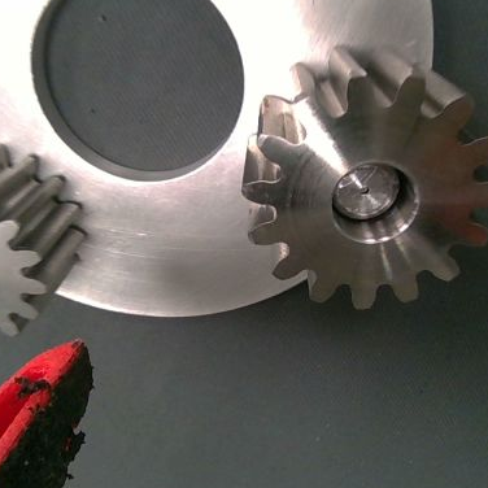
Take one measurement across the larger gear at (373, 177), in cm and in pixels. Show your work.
True span ≈ 4.9 cm
Edges: (328, 298), (414, 68)
Span in pixels = √((414 − 328)² + (298 − 68)²) = 246 px
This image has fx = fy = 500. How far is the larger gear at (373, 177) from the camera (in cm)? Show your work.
Distance = focal length × true span ÷ span in pixels = 500 × 4.9 ÷ 246 = 10.0 cm
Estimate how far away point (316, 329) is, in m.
0.158
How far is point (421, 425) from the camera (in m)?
0.177
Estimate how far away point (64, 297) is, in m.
0.154
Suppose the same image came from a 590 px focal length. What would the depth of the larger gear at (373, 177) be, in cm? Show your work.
Distance = focal length × true span ÷ span in pixels = 590 × 4.9 ÷ 246 = 11.8 cm
